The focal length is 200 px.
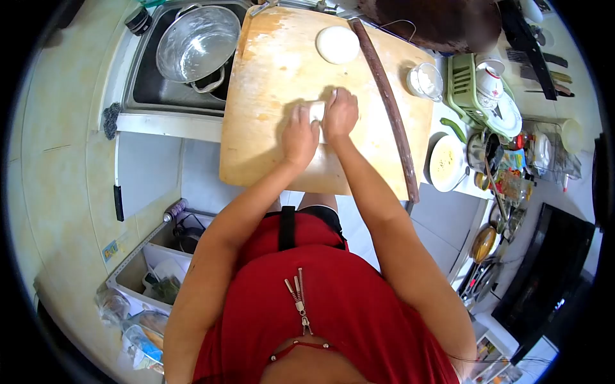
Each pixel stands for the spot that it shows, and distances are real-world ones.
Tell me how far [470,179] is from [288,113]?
0.82 metres

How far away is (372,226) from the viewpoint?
0.36 metres

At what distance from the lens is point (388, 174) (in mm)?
559

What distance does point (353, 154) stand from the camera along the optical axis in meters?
0.40

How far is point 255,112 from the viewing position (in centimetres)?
45.6

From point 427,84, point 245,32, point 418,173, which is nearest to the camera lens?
point 245,32

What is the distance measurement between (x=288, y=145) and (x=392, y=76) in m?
0.37

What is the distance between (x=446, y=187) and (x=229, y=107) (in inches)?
30.83

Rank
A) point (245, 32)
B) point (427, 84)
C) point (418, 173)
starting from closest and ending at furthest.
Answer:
point (245, 32), point (427, 84), point (418, 173)

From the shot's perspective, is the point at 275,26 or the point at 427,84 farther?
the point at 427,84

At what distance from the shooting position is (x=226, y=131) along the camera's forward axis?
0.46 metres

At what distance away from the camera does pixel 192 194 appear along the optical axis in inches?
47.66

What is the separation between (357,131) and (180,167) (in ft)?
3.78

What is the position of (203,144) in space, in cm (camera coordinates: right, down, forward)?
(-67.8, -24.1, 114.0)

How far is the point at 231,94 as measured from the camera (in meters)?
0.43

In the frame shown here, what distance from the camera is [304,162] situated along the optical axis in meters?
0.41

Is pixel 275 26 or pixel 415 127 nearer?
pixel 275 26

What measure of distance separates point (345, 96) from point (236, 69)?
11.10 inches

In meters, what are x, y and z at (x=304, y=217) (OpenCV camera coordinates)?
(-0.010, 0.084, 0.455)

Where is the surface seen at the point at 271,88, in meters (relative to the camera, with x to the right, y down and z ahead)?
(-0.092, -0.232, 0.447)

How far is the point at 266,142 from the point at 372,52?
376mm

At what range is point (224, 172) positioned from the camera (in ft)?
1.59
